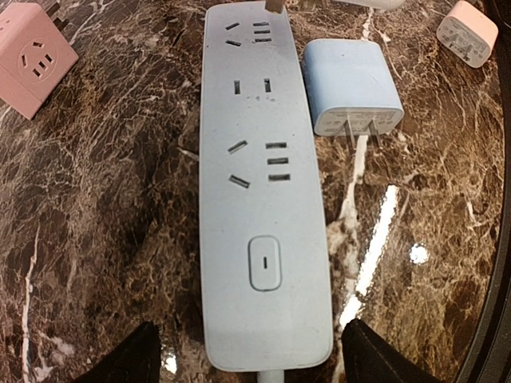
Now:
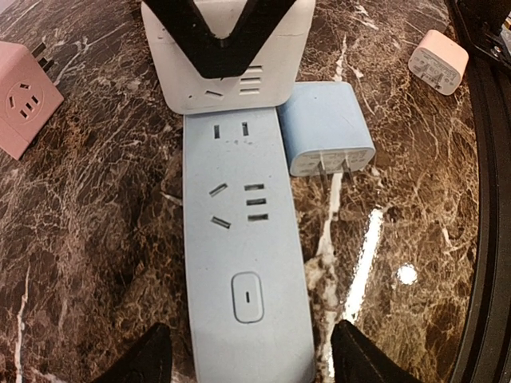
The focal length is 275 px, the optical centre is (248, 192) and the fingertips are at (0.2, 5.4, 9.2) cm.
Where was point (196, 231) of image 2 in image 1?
[212, 190]
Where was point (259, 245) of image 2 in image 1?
[280, 207]
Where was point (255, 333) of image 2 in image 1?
[271, 302]
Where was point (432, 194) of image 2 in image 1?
[458, 165]
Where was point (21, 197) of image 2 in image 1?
[33, 156]
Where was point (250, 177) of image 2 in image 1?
[272, 135]
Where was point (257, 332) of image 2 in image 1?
[273, 301]
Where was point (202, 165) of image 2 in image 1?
[220, 121]
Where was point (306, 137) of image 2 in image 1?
[334, 93]
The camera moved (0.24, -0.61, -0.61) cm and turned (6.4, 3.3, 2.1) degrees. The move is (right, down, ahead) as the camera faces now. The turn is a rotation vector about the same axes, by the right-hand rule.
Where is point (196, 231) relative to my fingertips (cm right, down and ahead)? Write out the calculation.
Same point in image 1: (212, 190)
Lens distortion: small
Corrected for the turn = (212, 190) rotated by (-6.4, -3.3, -2.1) degrees = (196, 223)
Parallax in y = 223 − 231 = -8 px, too small to triangulate
Depth by eye ≈ 10.2 cm
Right of the camera = (x − centre x) × depth / focal length = (196 − 248) × 10.2 / 275 = -1.9 cm
Down from the camera = (y − centre y) × depth / focal length = (231 − 192) × 10.2 / 275 = 1.4 cm
Offset = (right, down, depth) − fingertips = (-1.9, 1.4, 10.2) − (0.2, 5.4, 9.2) = (-2.1, -4.0, 1.0) cm
Would closing now pinch that exact spot? no
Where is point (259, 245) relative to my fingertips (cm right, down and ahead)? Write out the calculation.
Same point in image 1: (280, 207)
Lens distortion: small
Corrected for the turn = (280, 207) rotated by (-6.4, -3.3, -2.1) degrees = (265, 237)
Parallax in y = 237 − 245 = -8 px, too small to triangulate
Depth by eye ≈ 9.9 cm
Right of the camera = (x − centre x) × depth / focal length = (259 − 248) × 9.9 / 275 = 0.4 cm
Down from the camera = (y − centre y) × depth / focal length = (245 − 192) × 9.9 / 275 = 1.9 cm
Offset = (right, down, depth) − fingertips = (0.4, 1.9, 9.9) − (0.2, 5.4, 9.2) = (0.2, -3.5, 0.7) cm
Would closing now pinch that exact spot? no
